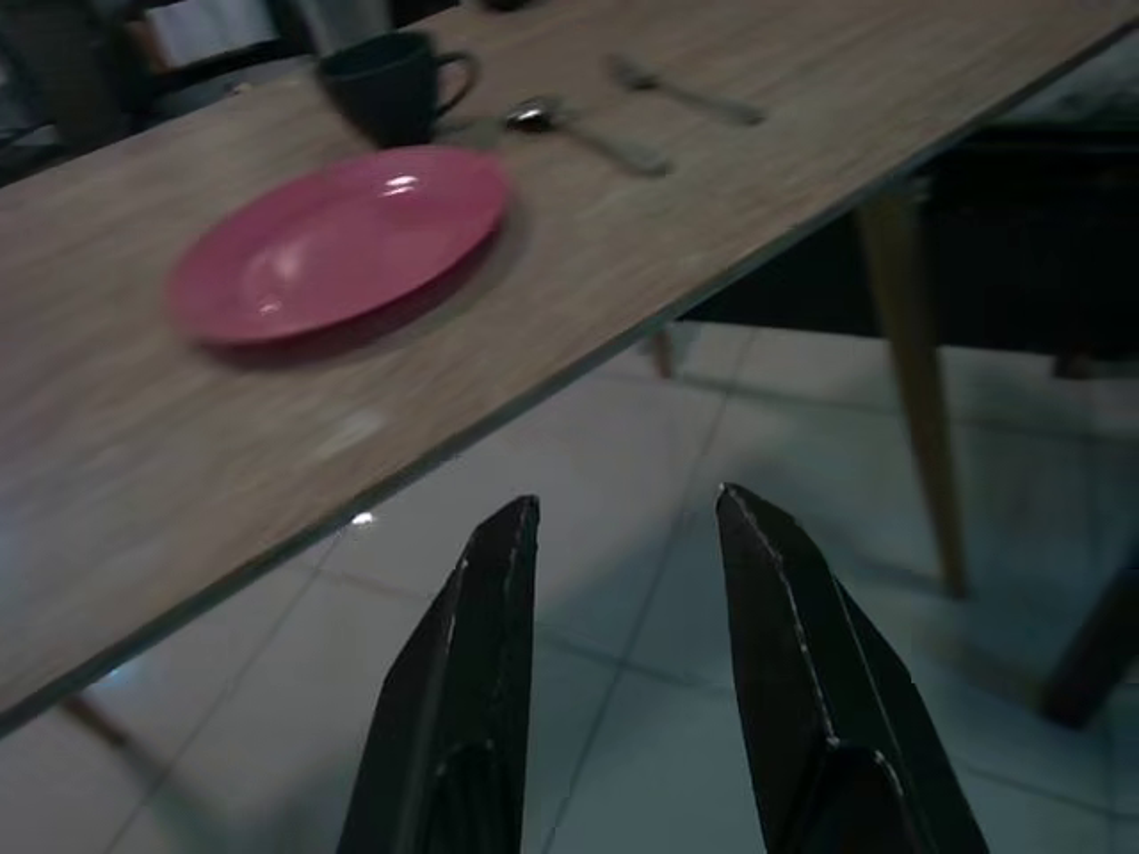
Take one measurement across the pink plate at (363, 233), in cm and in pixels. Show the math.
True size ≈ 20.6 cm
Opposite edges: (170, 312), (505, 175)
Size in pixels = sqrt((505 - 170)^2 + (312 - 175)^2) = 362 px
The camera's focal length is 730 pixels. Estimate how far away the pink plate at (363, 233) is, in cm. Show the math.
Distance = focal length * true size / size in pixels = 730 * 20.6 / 362 = 41.5 cm
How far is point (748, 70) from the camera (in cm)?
51.9
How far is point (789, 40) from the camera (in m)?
0.54
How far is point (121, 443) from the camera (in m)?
0.35
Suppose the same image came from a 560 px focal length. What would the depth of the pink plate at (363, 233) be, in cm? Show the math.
Distance = focal length * true size / size in pixels = 560 * 20.6 / 362 = 31.9 cm
